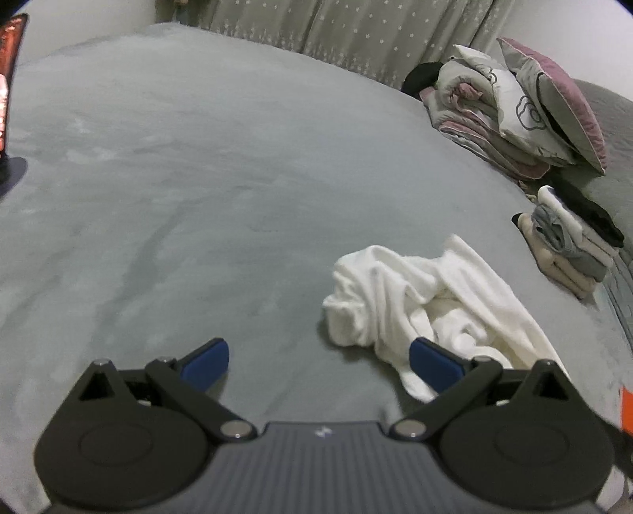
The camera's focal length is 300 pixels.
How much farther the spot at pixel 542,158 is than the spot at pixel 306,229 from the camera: 20 in.
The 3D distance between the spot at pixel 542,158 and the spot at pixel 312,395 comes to 43 in.
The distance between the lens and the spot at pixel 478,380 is 3 in.
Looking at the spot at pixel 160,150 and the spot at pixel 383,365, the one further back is the spot at pixel 160,150.
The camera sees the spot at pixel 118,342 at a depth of 6 in.
